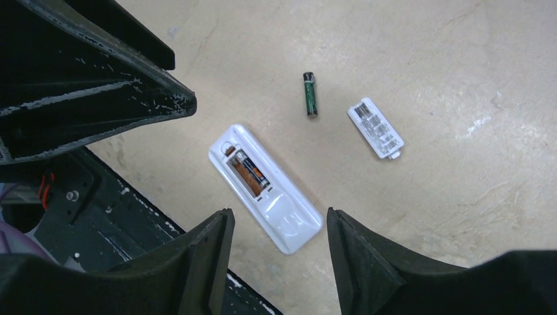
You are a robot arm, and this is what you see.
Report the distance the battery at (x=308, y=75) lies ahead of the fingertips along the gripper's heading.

0.164 meters.

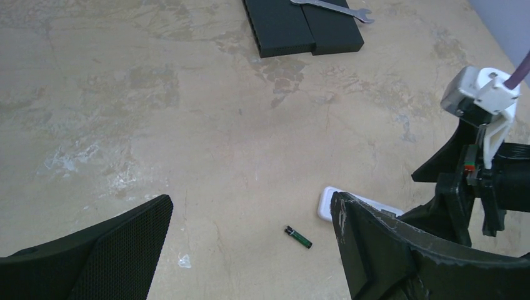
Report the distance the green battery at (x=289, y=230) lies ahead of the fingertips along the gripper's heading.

0.089 meters.

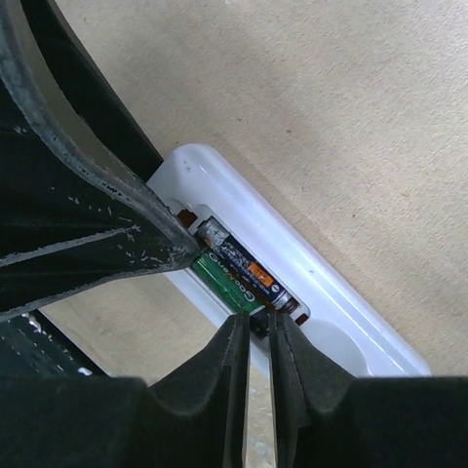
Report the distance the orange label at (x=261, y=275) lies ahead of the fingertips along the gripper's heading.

0.013 meters.

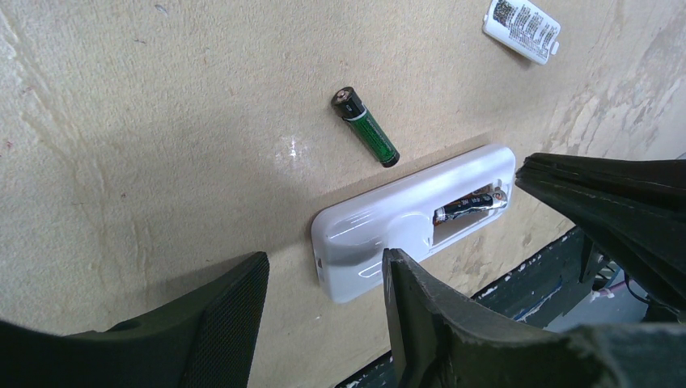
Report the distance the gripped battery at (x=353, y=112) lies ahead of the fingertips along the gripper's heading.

0.037 meters.

